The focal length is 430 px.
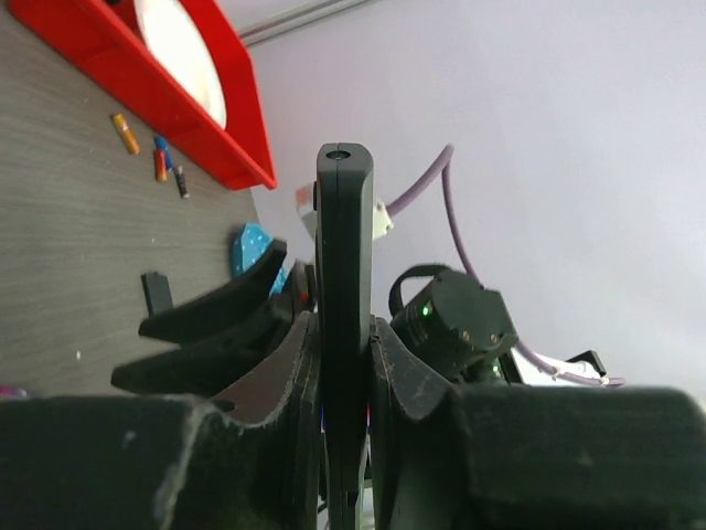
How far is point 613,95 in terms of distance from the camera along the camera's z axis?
0.799 metres

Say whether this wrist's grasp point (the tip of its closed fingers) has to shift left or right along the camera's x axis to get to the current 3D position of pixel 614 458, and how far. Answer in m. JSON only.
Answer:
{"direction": "right", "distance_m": 0.022}

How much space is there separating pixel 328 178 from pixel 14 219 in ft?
1.077

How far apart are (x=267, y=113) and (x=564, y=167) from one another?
0.590 meters

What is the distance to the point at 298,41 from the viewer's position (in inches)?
34.28

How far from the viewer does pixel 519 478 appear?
0.030 meters

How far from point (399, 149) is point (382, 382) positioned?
0.811 meters

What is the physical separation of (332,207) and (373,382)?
0.125ft

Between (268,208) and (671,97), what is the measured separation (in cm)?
78.4

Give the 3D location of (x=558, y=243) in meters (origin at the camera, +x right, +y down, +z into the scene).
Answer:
(0.388, -0.045, 0.817)

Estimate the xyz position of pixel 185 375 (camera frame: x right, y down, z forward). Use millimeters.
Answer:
(-102, 66, 262)

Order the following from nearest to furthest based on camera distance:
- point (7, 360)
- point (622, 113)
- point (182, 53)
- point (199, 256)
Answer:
point (7, 360)
point (199, 256)
point (182, 53)
point (622, 113)

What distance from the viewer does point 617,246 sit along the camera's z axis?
0.803 meters

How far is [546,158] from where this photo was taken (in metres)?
0.817

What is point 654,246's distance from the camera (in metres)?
0.794

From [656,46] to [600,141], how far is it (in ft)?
0.646

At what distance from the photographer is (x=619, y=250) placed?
2.634 feet

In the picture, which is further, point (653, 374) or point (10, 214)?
point (653, 374)

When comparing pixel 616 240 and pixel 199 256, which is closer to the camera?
pixel 199 256

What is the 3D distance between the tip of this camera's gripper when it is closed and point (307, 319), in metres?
0.023

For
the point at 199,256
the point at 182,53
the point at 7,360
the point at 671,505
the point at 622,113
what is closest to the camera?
the point at 671,505

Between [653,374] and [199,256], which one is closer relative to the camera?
[199,256]

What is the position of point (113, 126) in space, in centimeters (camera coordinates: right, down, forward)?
(-25.9, -15.2, 46.1)

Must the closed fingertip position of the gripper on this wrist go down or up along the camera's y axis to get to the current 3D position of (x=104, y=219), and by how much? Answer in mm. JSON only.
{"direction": "up", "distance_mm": 64}

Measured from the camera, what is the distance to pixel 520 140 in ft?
2.698

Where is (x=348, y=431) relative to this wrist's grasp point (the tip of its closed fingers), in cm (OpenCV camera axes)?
(0.2, 2.7, -2.9)

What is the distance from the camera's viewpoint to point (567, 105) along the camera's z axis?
81.0cm
